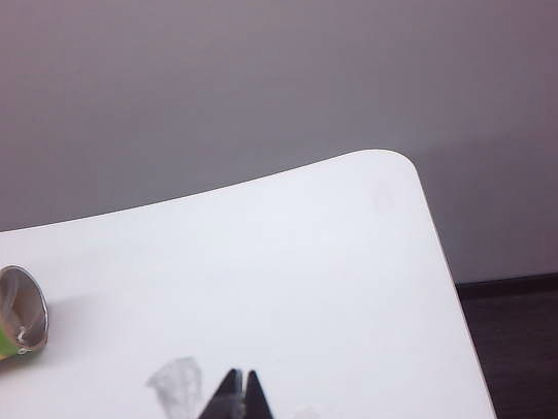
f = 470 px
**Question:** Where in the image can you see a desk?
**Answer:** <310, 260>

